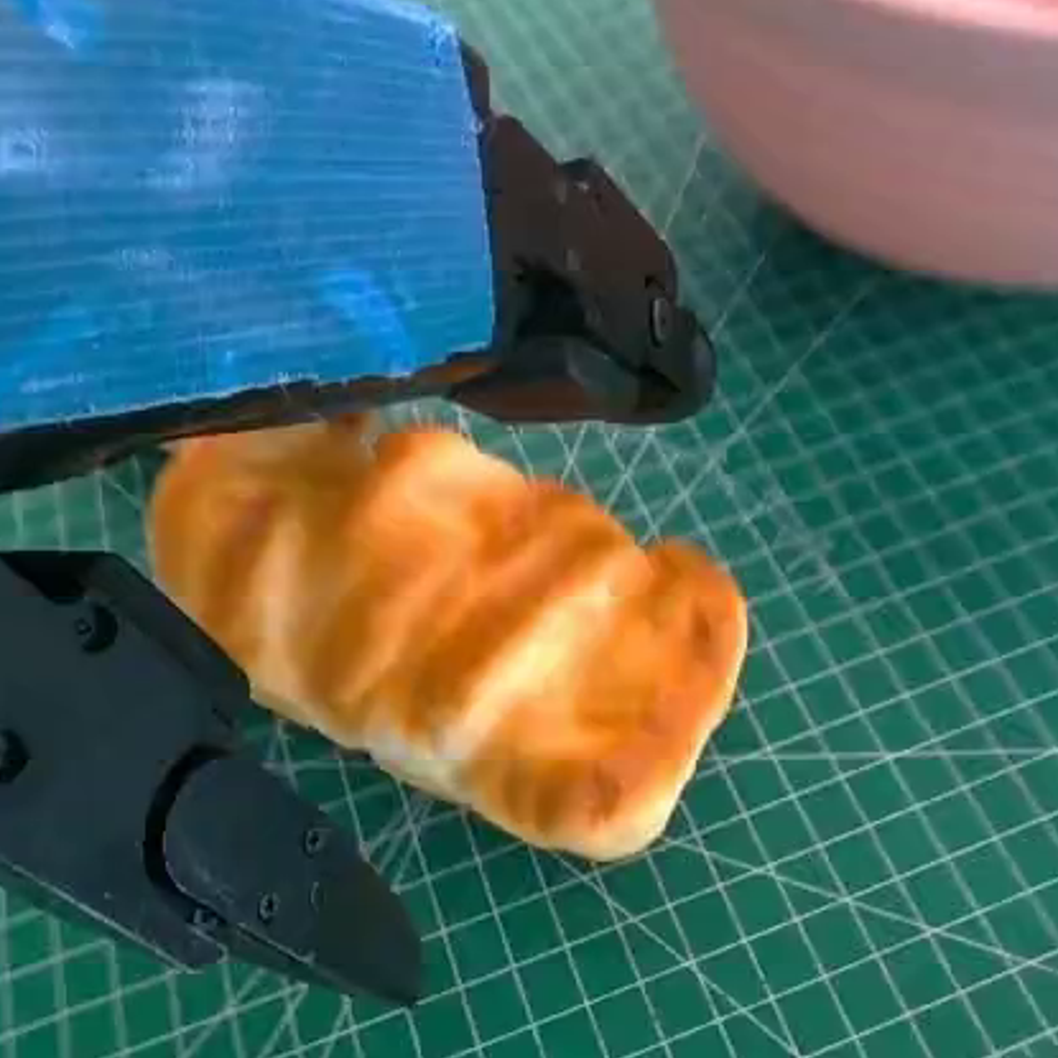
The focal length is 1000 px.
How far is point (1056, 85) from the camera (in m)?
0.158
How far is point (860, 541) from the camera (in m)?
0.208
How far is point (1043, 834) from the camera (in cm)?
17.2
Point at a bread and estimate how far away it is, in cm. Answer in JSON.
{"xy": [455, 630], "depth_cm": 15.8}
